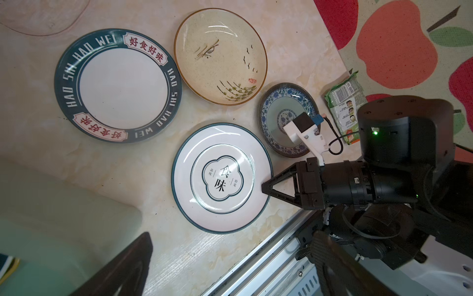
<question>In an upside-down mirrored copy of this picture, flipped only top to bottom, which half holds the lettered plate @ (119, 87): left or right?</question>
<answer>Left</answer>
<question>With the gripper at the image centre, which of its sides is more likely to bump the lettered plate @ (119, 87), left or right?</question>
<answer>Left</answer>
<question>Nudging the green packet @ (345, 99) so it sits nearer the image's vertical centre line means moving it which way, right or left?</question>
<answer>Left</answer>
